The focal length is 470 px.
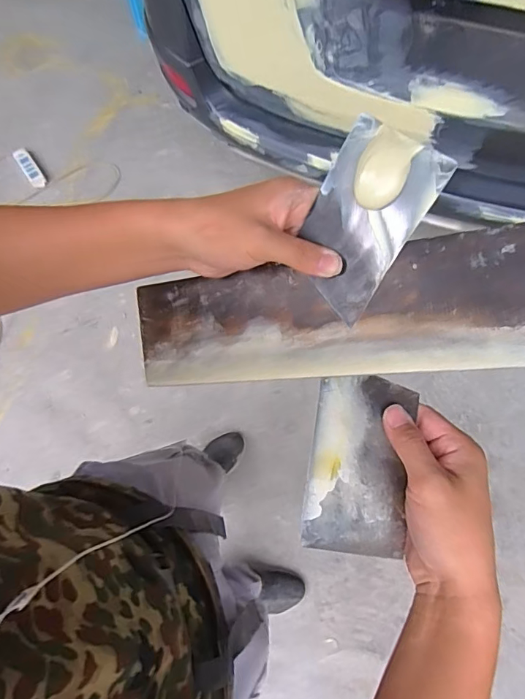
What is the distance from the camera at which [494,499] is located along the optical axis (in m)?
1.254

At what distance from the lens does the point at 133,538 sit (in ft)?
1.486

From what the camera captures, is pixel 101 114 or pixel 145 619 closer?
pixel 145 619

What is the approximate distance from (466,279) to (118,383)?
1.378 metres

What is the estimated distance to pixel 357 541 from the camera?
33.2cm

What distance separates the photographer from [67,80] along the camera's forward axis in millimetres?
2015

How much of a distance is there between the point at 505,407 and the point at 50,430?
1.359m

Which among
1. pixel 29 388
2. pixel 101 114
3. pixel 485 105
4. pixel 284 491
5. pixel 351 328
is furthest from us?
pixel 101 114

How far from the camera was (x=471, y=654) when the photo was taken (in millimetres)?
270

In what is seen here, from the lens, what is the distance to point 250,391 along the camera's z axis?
1.475 metres

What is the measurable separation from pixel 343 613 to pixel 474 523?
1092mm

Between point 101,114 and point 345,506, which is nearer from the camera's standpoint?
point 345,506

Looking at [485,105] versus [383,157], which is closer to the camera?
[383,157]

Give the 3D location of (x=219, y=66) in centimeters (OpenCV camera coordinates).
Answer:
(-8.5, -60.9, 103.9)

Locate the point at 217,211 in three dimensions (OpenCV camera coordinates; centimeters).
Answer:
(-2.9, -9.4, 33.1)

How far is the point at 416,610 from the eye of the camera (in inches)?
11.95

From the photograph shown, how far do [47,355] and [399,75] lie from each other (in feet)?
4.257

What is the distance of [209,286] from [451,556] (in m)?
0.266

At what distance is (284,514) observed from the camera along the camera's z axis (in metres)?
1.307

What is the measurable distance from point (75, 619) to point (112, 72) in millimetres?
2132

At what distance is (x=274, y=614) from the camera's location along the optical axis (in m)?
1.211

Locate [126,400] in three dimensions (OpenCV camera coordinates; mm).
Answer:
(-405, 159, 1514)

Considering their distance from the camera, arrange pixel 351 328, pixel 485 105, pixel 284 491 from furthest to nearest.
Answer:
pixel 284 491 > pixel 485 105 > pixel 351 328
